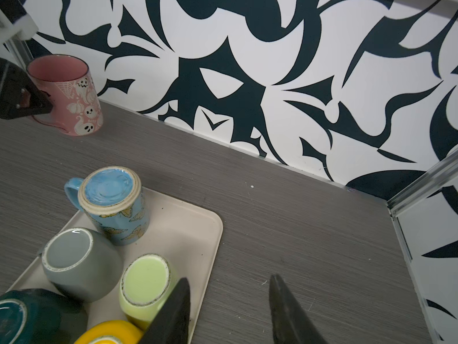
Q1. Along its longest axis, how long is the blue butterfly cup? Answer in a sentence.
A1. In the real world, the longest dimension of the blue butterfly cup is about 13.1 centimeters.

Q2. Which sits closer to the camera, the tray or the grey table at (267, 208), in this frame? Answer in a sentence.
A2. Between the tray and the grey table, the one more in the foreground is the tray.

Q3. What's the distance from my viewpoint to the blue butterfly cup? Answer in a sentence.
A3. The depth of the blue butterfly cup is 27.6 centimeters.

